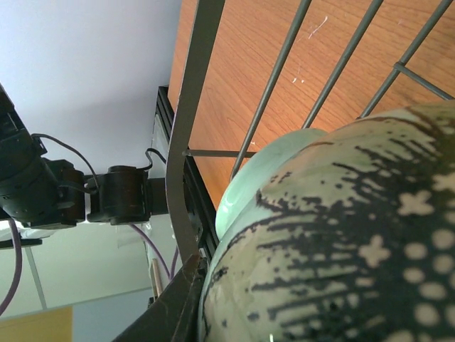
(1) What planar move lines the claw up with the pale mint-green bowl at pixel (264,163), no forward motion? (Unit: millimeters) Roughly is fine. Answer in JSON. Use signs: + is right and down.
Solution: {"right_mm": 11, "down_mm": -30}
(2) how much further forward from fingertips to the pale mint-green bowl at pixel (264,163)
(Unit: millimeters) Roughly is fine. Answer in JSON.
Solution: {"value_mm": 19}
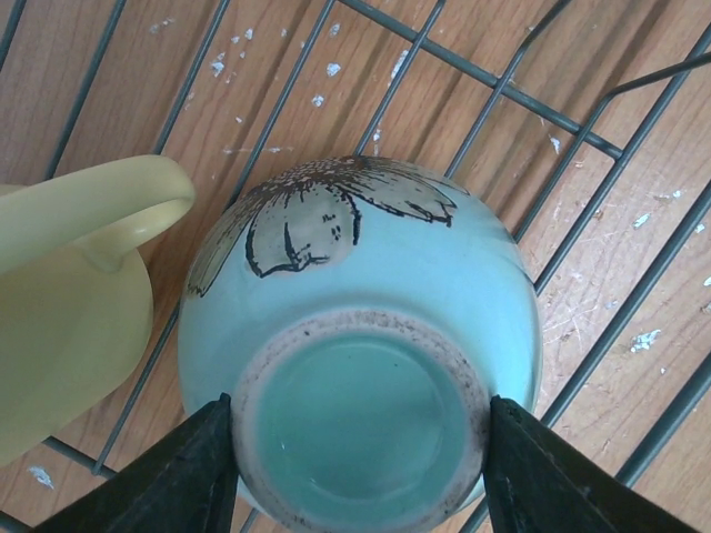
(3) What planar move lines the claw up with the yellow mug at pixel (74,283), no forward motion? (Unit: millimeters) Roughly is fine. Answer in JSON. Count right and down as positive.
Solution: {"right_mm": -79, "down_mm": -17}
(4) how much further forward from fingertips to the yellow mug at pixel (74,283)
(Unit: millimeters) Roughly is fine. Answer in JSON.
Solution: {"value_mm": 34}
